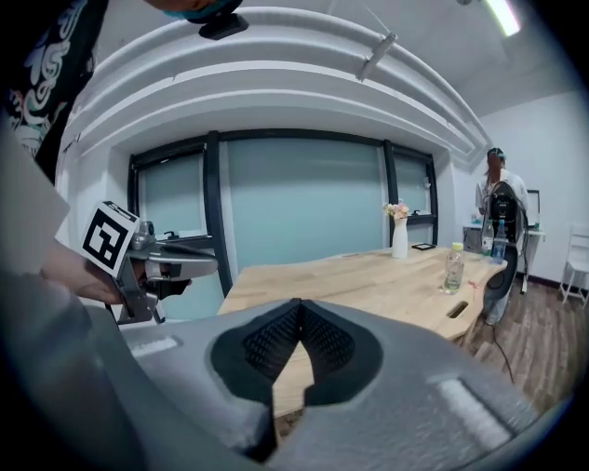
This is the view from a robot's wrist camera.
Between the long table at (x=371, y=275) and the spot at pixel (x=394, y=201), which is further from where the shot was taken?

The spot at pixel (x=394, y=201)

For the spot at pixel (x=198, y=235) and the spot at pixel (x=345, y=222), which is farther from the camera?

The spot at pixel (x=345, y=222)

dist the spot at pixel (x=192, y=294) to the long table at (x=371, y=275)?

Approx. 1482 mm

